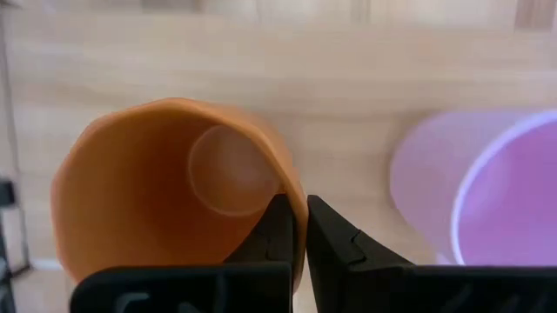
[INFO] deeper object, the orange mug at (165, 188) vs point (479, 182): point (479, 182)
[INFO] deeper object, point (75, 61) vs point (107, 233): point (75, 61)
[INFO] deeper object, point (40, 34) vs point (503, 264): point (40, 34)
